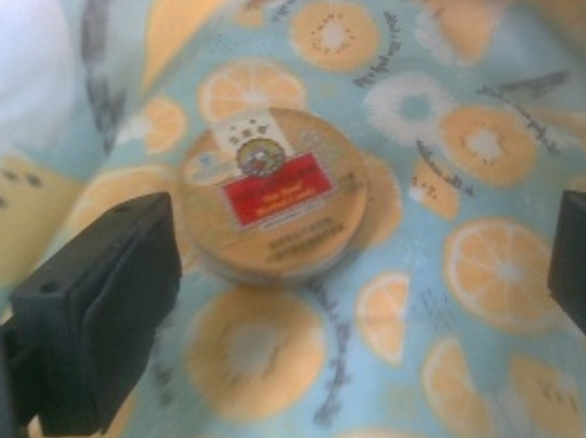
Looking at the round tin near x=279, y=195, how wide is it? It's about 0.066m across.
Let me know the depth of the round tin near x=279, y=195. About 0.167m from the camera.
